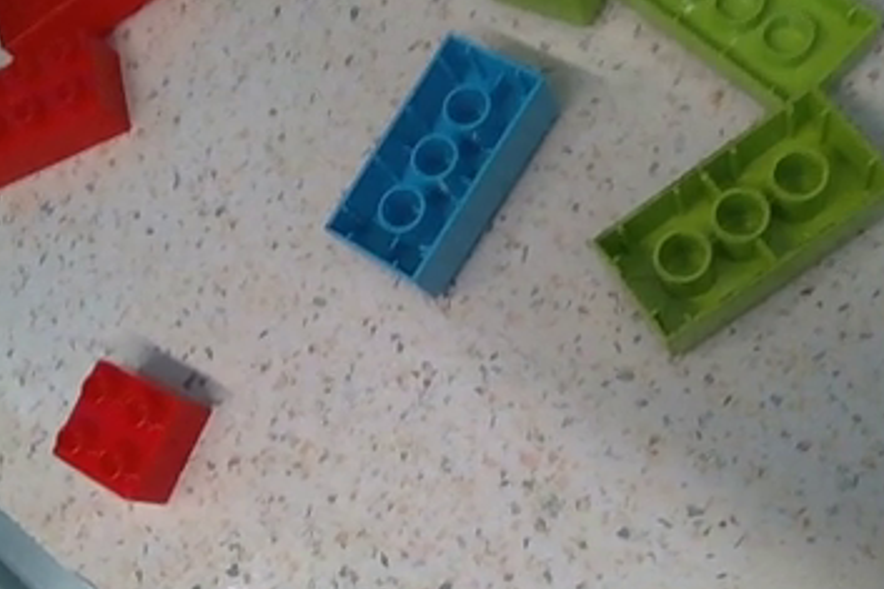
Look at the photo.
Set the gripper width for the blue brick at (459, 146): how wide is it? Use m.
0.037
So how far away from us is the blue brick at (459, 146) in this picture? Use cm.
26.0
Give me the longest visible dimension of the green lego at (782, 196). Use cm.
6.2
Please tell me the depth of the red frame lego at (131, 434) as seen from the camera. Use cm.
27.6
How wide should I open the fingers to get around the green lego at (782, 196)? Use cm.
3.4
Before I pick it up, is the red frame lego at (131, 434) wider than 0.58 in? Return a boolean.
true
